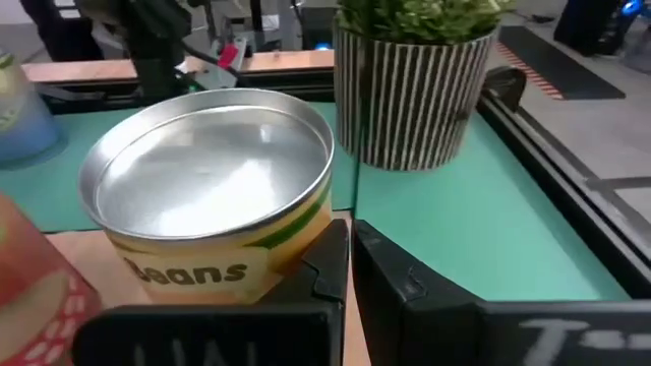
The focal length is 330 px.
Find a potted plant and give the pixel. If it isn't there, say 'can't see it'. (417, 75)
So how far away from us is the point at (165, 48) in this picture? 343 mm
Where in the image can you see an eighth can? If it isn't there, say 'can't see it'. can't see it
